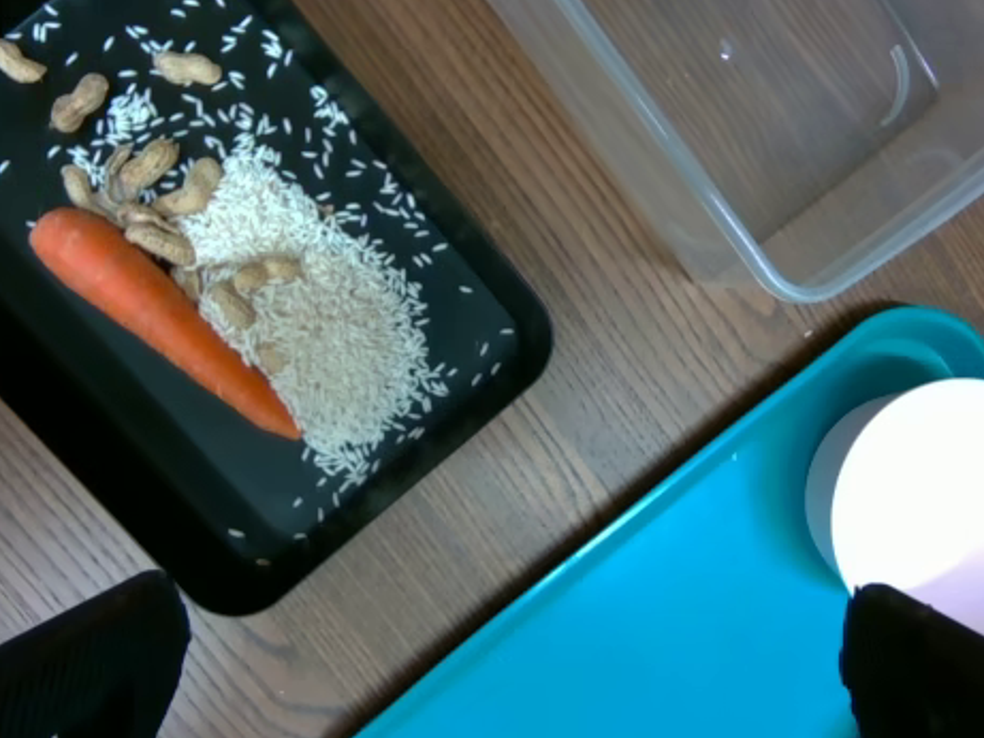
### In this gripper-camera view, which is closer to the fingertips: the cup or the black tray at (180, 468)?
the black tray

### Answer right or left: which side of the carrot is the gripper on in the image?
right

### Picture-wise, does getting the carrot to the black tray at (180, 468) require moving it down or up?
down

